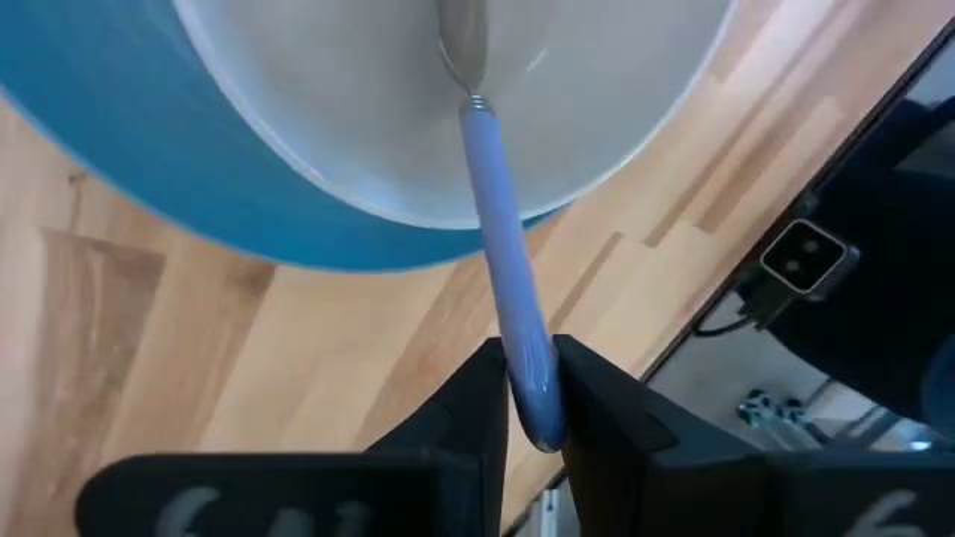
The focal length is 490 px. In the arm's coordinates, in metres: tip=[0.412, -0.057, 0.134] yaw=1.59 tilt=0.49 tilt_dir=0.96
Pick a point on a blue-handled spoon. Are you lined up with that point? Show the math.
Blue-handled spoon: at (500, 254)
Where the gripper would land: (444, 239)
Error right in the image ≈ -0.003 m
Error up in the image ≈ 0.024 m (measured in the arm's xy plane; from this camera angle, the point appears below the landing spot)
Image right, in the arm's axes = (cos(yaw), sin(yaw)) = (cos(1.59), sin(1.59)) = (-0.019, 1.000)
Image up, in the arm's axes = (-sin(yaw), cos(yaw)) = (-1.000, -0.019)
Move = error right × image right + error up × image up = -0.003 × (-0.019, 1.000) + 0.024 × (-1.000, -0.019) = (-0.024, -0.003) m
Goal = tip + move = (0.412, -0.057) + (-0.024, -0.003) = (0.388, -0.060) m
Length of the move = √((-0.024)² + (-0.003)²) = 0.024 m
Lined up (within 0.02 m)? 0.024 ≥ 0.02, so no
